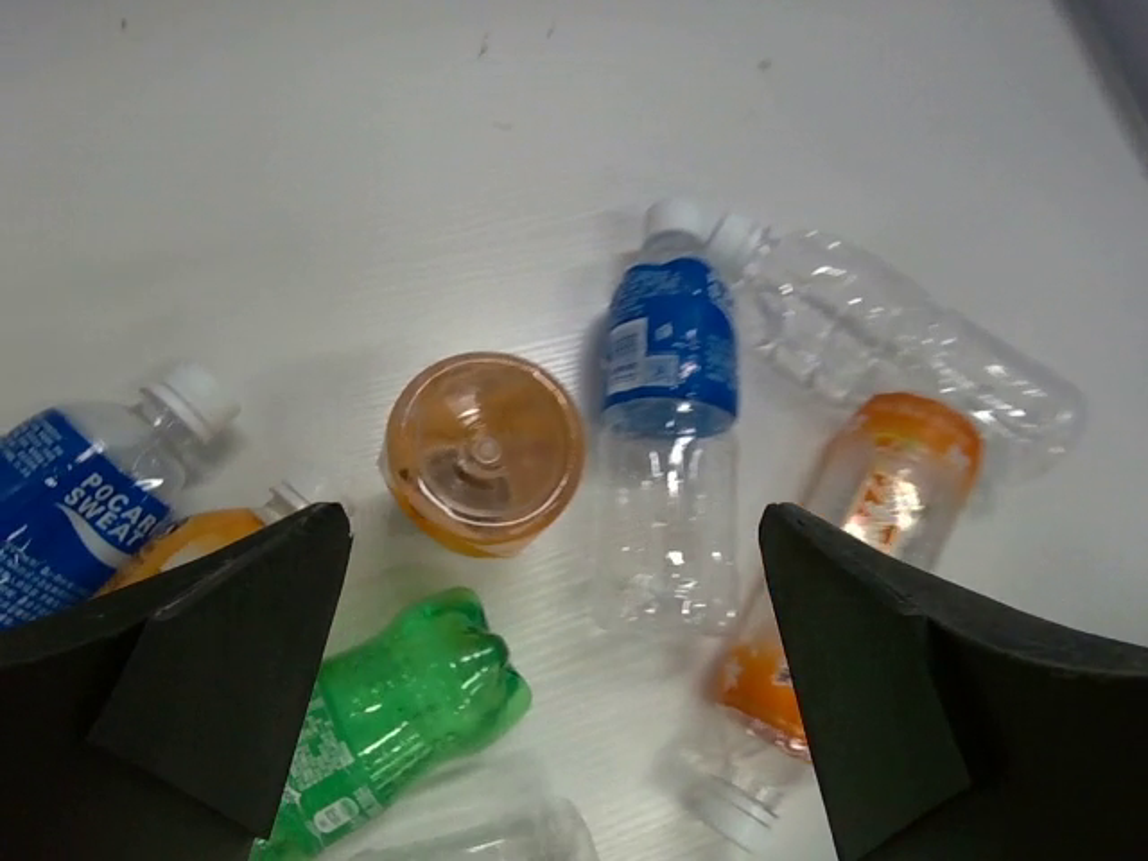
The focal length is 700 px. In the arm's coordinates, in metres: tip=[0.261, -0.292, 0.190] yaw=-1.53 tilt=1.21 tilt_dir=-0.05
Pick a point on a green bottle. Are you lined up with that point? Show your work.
Green bottle: at (427, 691)
Spot straight below the gripper: (475, 596)
Error right in the image: about -0.021 m
Error up in the image: about -0.038 m
Image right, in the arm's axes = (cos(yaw), sin(yaw)) = (cos(-1.53), sin(-1.53)) = (0.041, -0.999)
Image up, in the arm's axes = (-sin(yaw), cos(yaw)) = (0.999, 0.041)
Move = error right * image right + error up * image up = -0.021 * (0.041, -0.999) + (-0.038) * (0.999, 0.041) = (-0.039, 0.019) m
New position = tip + move = (0.261, -0.292) + (-0.039, 0.019) = (0.222, -0.273) m
Distance to move = sqrt((-0.039)^2 + 0.019^2) = 0.043 m
Lined up (within 0.02 m)? 0.043 >= 0.02, so no
